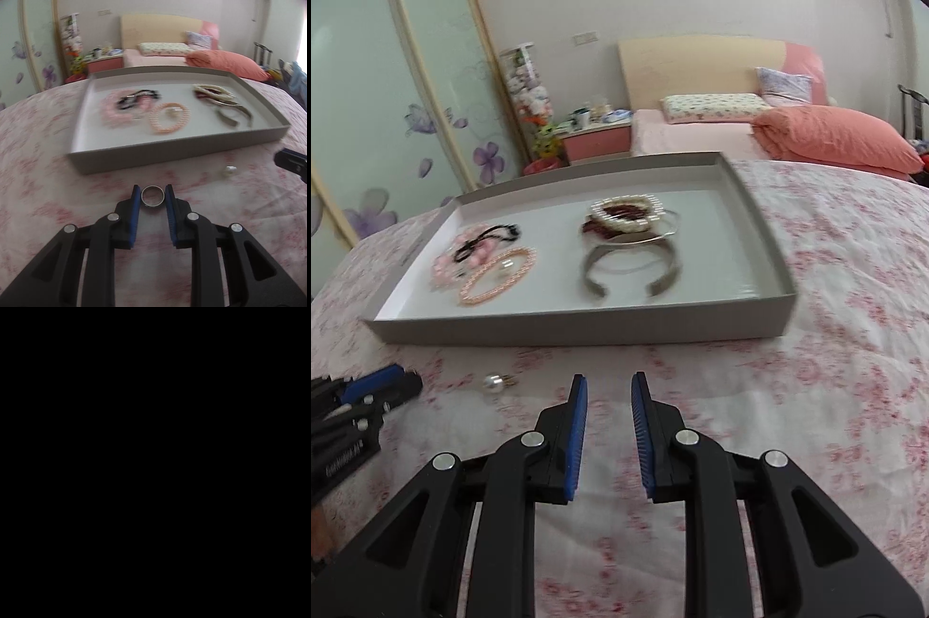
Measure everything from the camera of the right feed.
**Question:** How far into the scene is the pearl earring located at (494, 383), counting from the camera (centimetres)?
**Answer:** 15 centimetres

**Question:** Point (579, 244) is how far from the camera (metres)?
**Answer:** 0.24 metres

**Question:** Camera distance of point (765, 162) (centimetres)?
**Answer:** 30 centimetres

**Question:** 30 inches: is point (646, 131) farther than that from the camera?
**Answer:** yes

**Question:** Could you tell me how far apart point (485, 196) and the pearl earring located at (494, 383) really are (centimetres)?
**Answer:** 26 centimetres

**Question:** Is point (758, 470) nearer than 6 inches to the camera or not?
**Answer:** yes

